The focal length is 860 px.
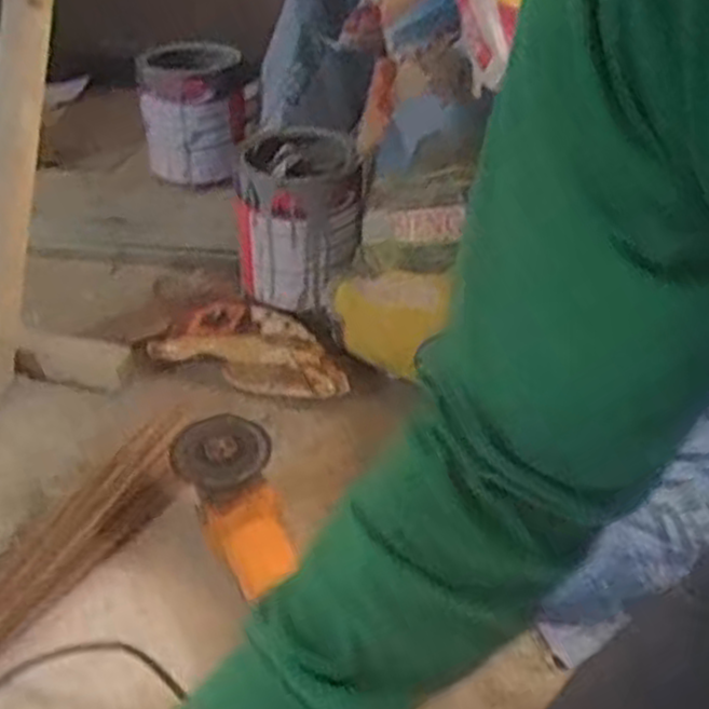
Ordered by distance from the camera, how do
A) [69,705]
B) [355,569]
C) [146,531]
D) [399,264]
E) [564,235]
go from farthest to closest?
[399,264]
[146,531]
[69,705]
[355,569]
[564,235]

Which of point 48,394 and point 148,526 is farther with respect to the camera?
point 48,394

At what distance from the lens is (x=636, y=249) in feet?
0.89

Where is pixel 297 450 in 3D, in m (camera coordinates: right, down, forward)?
(-0.061, 0.102, 0.926)

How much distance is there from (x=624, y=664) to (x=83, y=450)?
0.62 meters

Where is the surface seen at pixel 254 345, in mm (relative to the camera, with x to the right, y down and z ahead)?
(-117, -10, 1005)

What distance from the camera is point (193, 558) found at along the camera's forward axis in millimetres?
818

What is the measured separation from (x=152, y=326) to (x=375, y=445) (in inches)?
13.74

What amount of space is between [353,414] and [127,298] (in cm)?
42.2

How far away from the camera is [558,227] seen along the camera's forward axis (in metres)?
0.34

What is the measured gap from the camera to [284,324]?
1054 millimetres

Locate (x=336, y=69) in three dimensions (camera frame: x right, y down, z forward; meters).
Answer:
(-0.030, -0.463, 1.380)

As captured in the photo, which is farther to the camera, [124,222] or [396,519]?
[124,222]

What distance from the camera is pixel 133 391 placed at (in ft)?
3.20

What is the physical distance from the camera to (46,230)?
1184 millimetres

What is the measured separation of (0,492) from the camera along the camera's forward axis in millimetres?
846

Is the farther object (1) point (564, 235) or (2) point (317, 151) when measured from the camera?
(2) point (317, 151)

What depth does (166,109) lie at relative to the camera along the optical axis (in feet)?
4.35

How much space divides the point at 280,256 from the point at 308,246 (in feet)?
0.12

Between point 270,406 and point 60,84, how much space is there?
3.397 ft

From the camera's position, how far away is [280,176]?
3.352ft

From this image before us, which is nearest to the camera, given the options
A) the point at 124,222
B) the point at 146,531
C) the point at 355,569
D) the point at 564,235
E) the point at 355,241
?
the point at 564,235

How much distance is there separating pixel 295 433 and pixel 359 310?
6.24 inches
